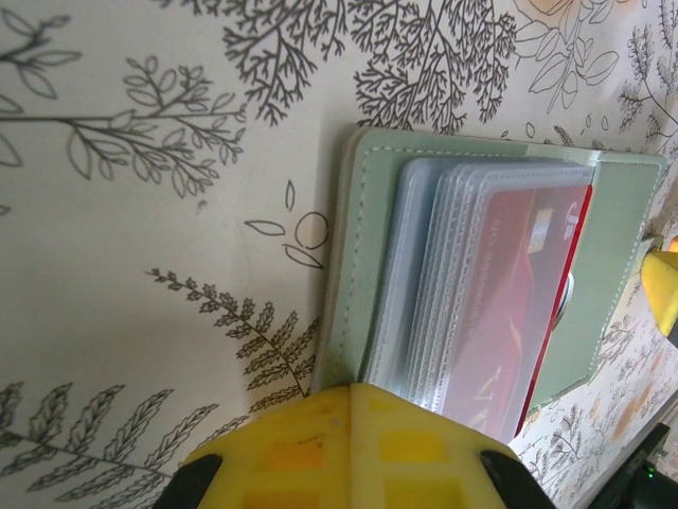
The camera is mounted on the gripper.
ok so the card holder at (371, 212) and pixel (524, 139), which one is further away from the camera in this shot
Pixel (524, 139).

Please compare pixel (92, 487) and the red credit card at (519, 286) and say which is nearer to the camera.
Pixel (92, 487).

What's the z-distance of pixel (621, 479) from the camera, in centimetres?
39 centimetres.

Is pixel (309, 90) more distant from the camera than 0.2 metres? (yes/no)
No.

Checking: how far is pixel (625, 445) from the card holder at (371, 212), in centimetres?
43 centimetres.

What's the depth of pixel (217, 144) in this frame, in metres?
0.06 metres.

